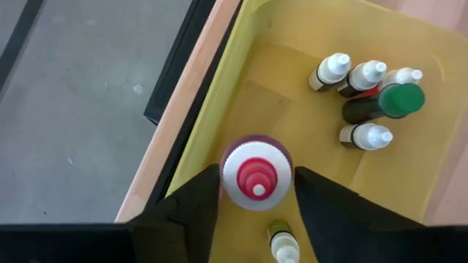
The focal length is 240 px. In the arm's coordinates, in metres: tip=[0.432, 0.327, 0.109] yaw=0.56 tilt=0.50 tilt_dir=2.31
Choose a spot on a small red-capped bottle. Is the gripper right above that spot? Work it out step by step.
Small red-capped bottle: at (255, 174)
Going straight down, the gripper lands at: (257, 175)
Error right in the picture ≈ -0.001 m
Error up in the picture ≈ 0.001 m
Picture right, in the arm's axes = (cos(yaw), sin(yaw)) = (cos(0.56), sin(0.56)) = (0.847, 0.531)
Picture up, in the arm's axes = (-sin(yaw), cos(yaw)) = (-0.531, 0.847)
Move = error right × picture right + error up × picture up = -0.001 × (0.847, 0.531) + 0.001 × (-0.531, 0.847) = (-0.001, 0.000) m
Goal = tip + move = (0.432, 0.327) + (-0.001, 0.000) = (0.431, 0.327) m
Distance to move = √((-0.001)² + 0.000²) = 0.001 m
Lined up (within 0.02 m)? 0.001 < 0.02, so yes
